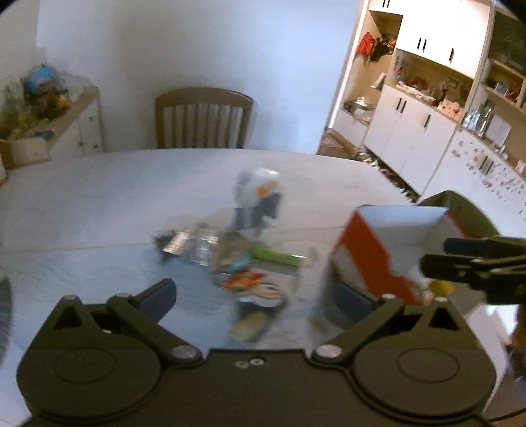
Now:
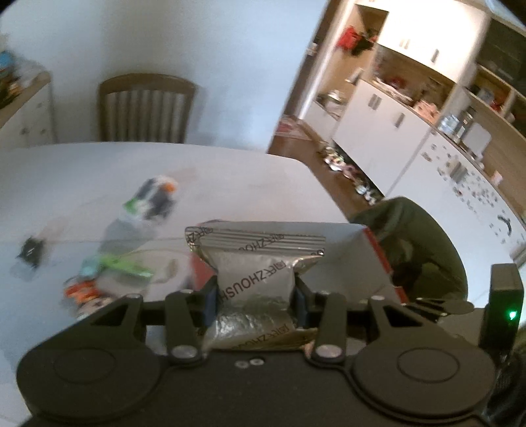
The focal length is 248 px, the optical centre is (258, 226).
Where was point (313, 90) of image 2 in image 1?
[339, 98]
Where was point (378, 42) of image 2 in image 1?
[396, 46]
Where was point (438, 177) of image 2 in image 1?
[468, 171]
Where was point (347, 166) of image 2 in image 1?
[381, 169]
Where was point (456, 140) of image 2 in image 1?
[480, 135]
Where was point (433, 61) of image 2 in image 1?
[450, 60]
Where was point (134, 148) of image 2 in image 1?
[230, 154]
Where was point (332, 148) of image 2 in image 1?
[365, 153]
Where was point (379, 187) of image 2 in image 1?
[413, 188]
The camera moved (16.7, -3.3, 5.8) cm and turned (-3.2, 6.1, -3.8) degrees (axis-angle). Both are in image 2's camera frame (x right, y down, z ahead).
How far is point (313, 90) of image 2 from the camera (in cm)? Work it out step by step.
Match in image 1: (339, 98)
Lens distortion: too large to triangulate
Depth ≈ 259.1 cm
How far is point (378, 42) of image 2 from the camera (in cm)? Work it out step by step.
Match in image 1: (396, 46)
Lens distortion: too large to triangulate
Depth ≈ 166.6 cm
